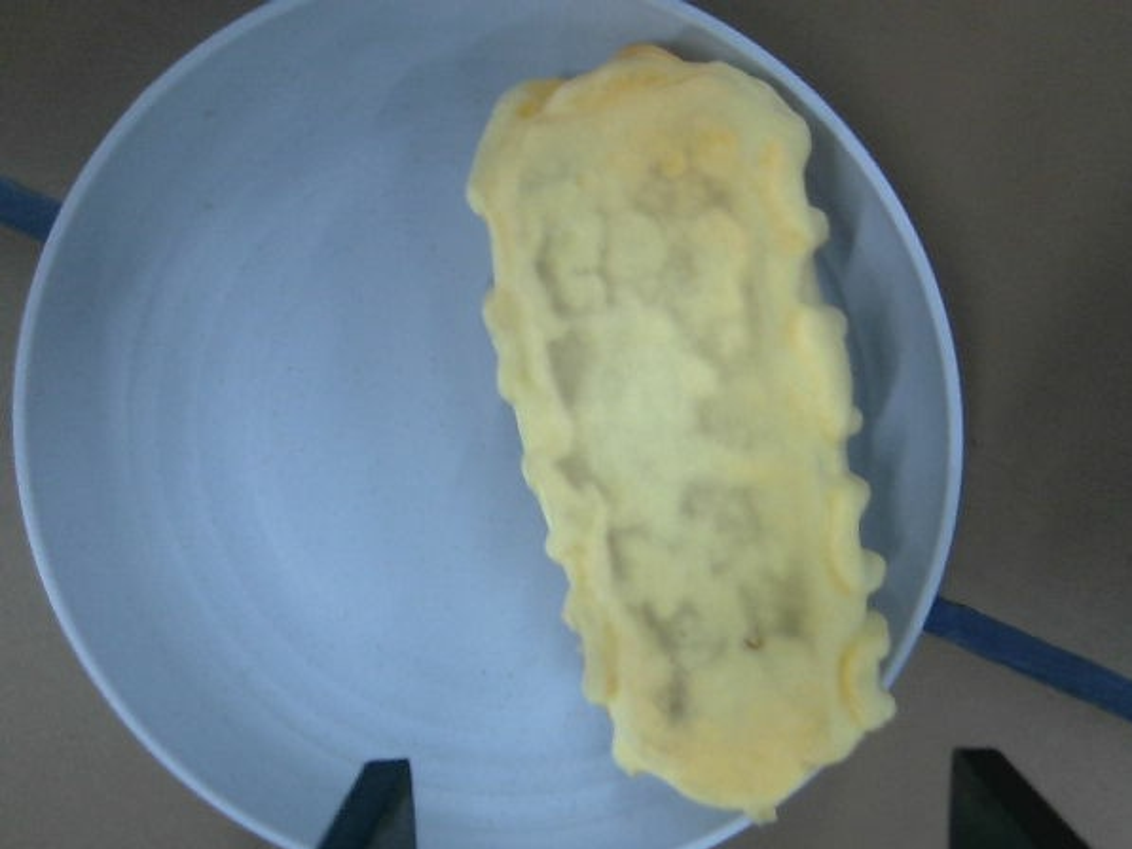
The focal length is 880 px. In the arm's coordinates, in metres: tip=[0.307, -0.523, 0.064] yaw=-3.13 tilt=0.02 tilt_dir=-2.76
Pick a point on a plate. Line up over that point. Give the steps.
Plate: at (285, 522)
Where the gripper would land: (669, 737)
Error right in the picture ≈ -0.088 m
Error up in the picture ≈ 0.038 m
Picture right, in the arm's axes = (cos(yaw), sin(yaw)) = (cos(-3.13), sin(-3.13)) = (-1.000, -0.012)
Picture up, in the arm's axes = (-sin(yaw), cos(yaw)) = (0.012, -1.000)
Move = error right × picture right + error up × picture up = -0.088 × (-1.000, -0.012) + 0.038 × (0.012, -1.000) = (0.088, -0.037) m
Target = tip + move = (0.307, -0.523) + (0.088, -0.037) = (0.395, -0.560) m
Length of the move = √(0.088² + (-0.037)²) = 0.095 m
Lined up before the move (within 0.02 m)? 0.095 ≥ 0.02, so no
